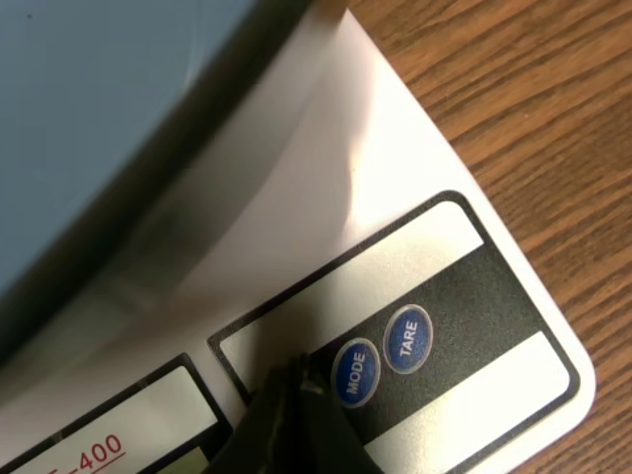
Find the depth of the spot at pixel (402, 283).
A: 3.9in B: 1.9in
A

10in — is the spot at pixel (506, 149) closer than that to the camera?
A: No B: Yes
B

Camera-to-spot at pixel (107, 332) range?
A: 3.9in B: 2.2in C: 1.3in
A

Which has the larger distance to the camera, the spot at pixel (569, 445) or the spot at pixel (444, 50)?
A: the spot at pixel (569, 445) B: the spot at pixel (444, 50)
B

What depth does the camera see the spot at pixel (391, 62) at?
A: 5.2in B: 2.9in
A

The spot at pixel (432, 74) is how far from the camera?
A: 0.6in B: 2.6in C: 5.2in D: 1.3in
C

